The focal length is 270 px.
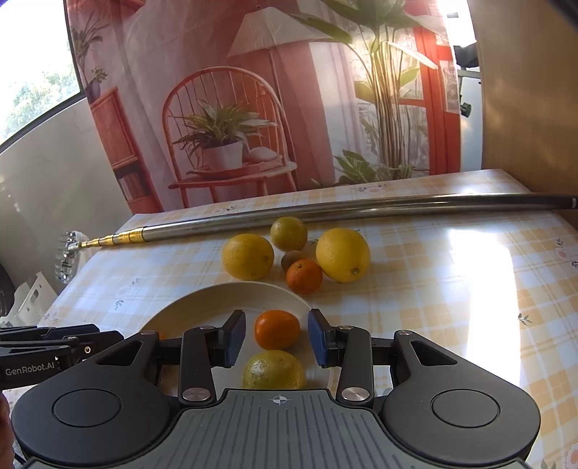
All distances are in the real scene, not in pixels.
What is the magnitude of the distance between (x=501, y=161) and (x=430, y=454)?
660 mm

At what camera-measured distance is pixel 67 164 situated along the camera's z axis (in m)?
0.963

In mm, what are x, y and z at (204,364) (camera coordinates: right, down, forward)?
(-21, 32, 72)

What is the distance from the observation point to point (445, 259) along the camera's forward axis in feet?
0.876

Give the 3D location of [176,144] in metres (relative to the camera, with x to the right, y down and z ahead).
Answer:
(-0.336, -0.361, 0.807)

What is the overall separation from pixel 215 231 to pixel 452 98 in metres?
0.682

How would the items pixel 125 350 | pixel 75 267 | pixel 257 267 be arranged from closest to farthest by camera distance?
1. pixel 125 350
2. pixel 257 267
3. pixel 75 267

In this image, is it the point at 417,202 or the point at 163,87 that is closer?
the point at 417,202

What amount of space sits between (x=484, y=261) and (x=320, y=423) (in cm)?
30.2

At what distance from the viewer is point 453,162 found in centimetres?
61.8

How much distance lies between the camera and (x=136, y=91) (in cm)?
69.9

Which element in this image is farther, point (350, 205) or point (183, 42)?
point (183, 42)

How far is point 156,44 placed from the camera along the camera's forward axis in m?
0.590

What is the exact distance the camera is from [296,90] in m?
0.635

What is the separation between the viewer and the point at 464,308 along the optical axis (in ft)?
0.690

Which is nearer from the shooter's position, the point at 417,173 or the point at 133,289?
the point at 133,289

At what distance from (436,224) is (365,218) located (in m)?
0.103

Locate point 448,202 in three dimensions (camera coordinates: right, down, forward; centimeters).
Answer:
(24.0, -7.1, 32.3)

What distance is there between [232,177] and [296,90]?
347mm

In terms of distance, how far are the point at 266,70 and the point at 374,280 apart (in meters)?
0.637

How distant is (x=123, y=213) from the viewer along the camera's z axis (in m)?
1.209

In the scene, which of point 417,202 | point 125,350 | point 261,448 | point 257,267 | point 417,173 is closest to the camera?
point 261,448

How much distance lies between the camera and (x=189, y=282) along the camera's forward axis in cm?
34.7
